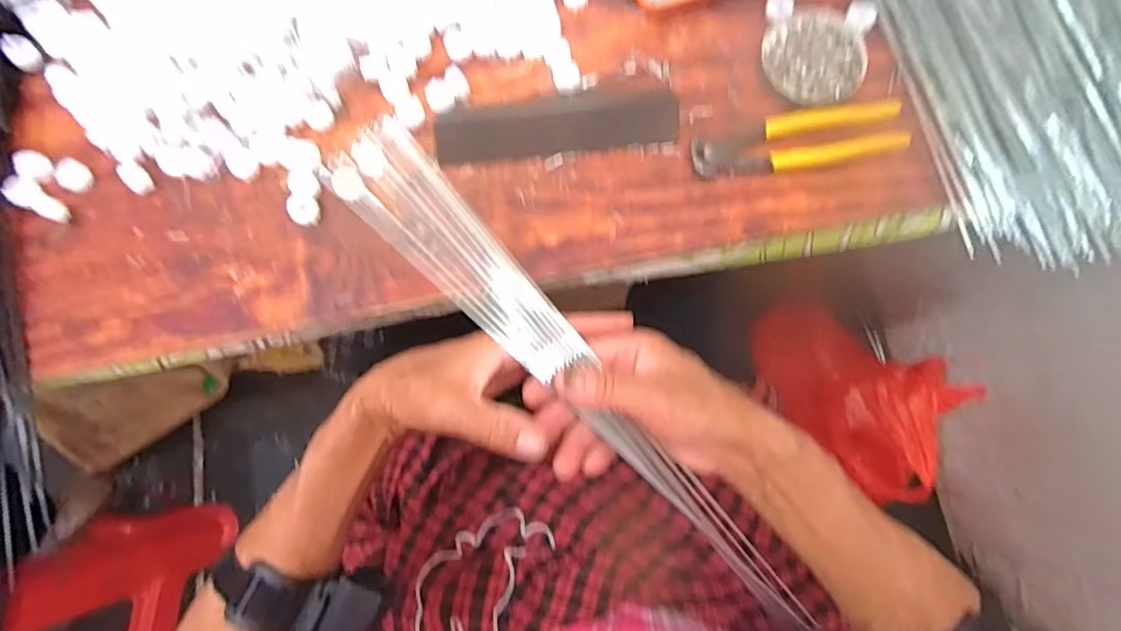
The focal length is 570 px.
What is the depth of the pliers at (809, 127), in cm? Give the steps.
Opposite edges: (691, 167), (909, 131)
True size across the view ≈ 17.4 cm
Apparent size = √((909 - 691)² + (167 - 131)²) = 221 px
Distance from the camera = focal length × true size / apparent size = 570 × 17.4 / 221 = 44.9 cm
